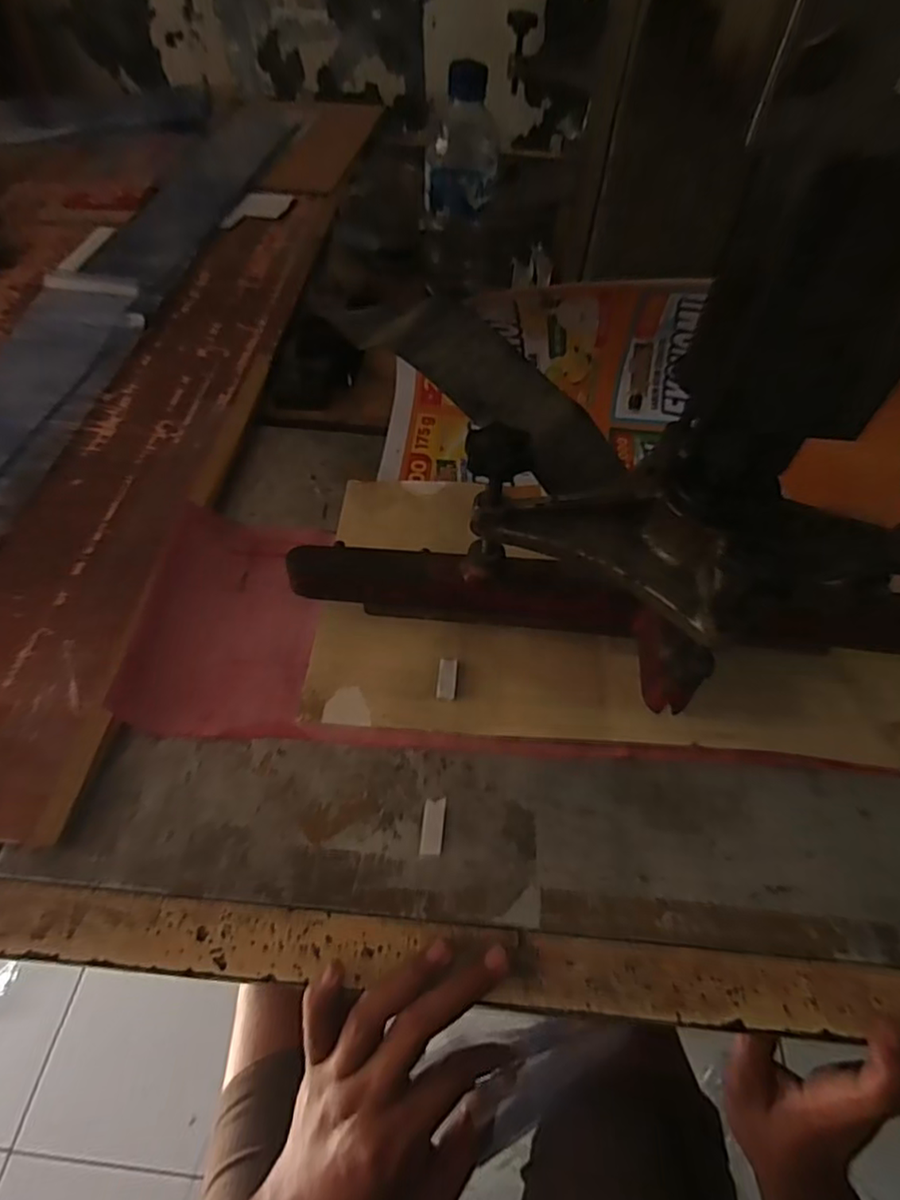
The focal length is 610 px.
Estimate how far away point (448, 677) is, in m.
0.405
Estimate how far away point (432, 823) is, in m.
0.357
